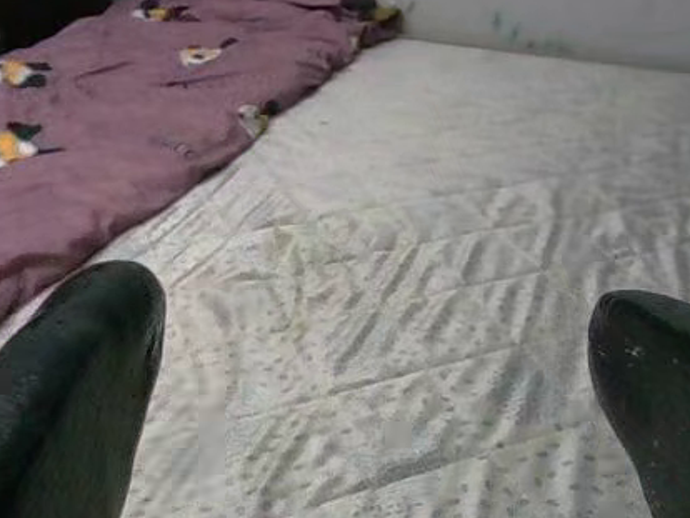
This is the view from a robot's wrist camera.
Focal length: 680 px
1. Nearer to camera: the spot at (107, 508), or the spot at (564, 488)? Reply in plain English.
Comparing how far the spot at (107, 508) and the spot at (564, 488) are from the camera, the nearer is the spot at (107, 508).
2. Of the two, the spot at (342, 14) and the spot at (385, 273), which is closest to the camera? Reply in plain English.
When the spot at (342, 14) and the spot at (385, 273) are compared by distance to the camera, the closer is the spot at (385, 273).
3. Compared with the spot at (597, 257), is the spot at (544, 335) closer to the camera? Reply YES or NO.
YES.
